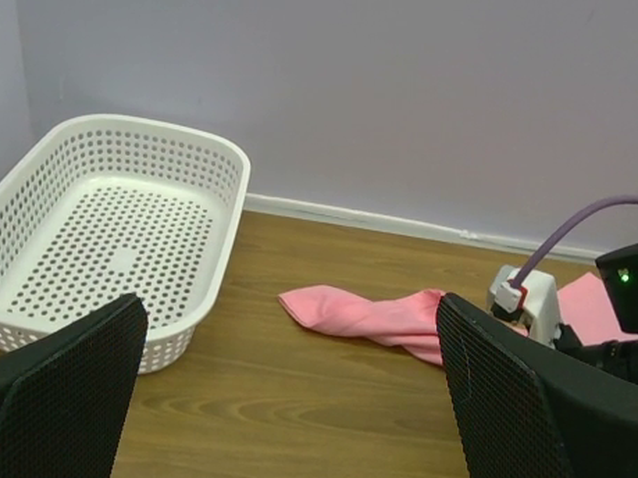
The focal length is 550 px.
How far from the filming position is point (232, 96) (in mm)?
694

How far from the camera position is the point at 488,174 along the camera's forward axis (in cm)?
77.4

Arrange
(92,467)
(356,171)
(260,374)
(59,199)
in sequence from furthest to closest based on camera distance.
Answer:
(356,171), (59,199), (260,374), (92,467)

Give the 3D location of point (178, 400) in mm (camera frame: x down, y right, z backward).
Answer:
(149, -129, -496)

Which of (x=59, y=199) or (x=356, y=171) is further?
(x=356, y=171)

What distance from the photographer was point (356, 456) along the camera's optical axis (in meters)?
0.493

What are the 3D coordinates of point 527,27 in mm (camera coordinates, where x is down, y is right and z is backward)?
(-251, 247, -644)

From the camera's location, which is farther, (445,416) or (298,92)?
(298,92)

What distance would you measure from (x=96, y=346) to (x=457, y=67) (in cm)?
64.3

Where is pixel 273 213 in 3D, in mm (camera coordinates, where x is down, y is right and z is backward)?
(-37, -66, -776)

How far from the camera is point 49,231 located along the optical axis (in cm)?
61.8

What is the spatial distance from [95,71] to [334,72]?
0.975 ft

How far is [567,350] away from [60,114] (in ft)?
2.141

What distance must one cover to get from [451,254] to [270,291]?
279mm

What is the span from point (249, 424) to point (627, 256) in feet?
1.118

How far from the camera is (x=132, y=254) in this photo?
62.1cm

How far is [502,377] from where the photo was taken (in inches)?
4.05

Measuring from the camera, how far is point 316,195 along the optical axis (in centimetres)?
79.1

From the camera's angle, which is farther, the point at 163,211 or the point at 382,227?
the point at 382,227

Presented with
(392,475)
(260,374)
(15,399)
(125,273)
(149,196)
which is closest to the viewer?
(15,399)

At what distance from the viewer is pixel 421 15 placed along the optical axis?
2.079 feet

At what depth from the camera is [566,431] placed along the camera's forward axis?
7.7 cm

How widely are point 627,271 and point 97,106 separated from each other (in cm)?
62.5
